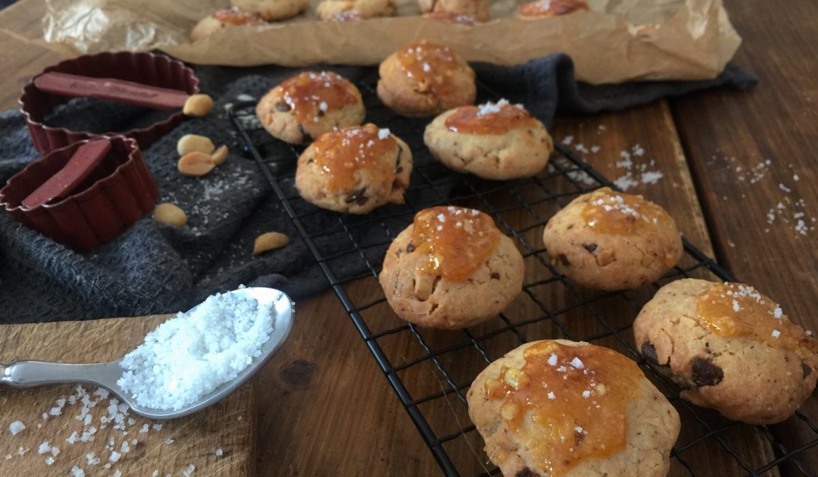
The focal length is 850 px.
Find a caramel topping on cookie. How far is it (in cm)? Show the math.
Pixel: (489, 118)
Edges: (446, 121), (536, 119)
Apparent size = √((536 − 446)² + (121 − 119)²) = 90 px
Physical size ≈ 4.3 cm
Depth = focal length × physical size / apparent size = 850 × 4.3 / 90 = 40.6 cm
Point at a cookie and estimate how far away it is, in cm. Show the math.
Pixel: (450, 268)
Edges: (379, 278), (521, 260)
Apparent size = √((521 − 379)² + (278 − 260)²) = 143 px
Physical size ≈ 5.7 cm
Depth = focal length × physical size / apparent size = 850 × 5.7 / 143 = 33.9 cm
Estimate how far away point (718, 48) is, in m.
0.483
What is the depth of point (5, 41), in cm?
53.5
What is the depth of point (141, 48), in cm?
50.2
